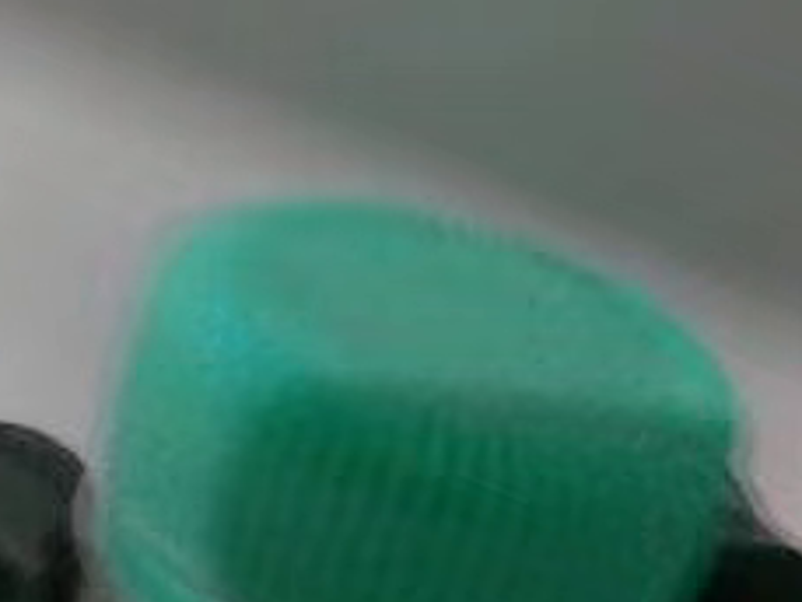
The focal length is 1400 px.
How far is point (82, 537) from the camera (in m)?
0.075
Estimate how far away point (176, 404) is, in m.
0.068
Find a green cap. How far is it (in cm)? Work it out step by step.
Position in the image: (422, 460)
Edges: (112, 383), (700, 579)
Span in the image = √((700 - 112)² + (579 - 383)²) = 620 px
True span ≈ 3.1 cm
Distance = focal length · true span / span in the image = 1400 · 3.1 / 620 = 7.0 cm
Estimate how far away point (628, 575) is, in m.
0.067
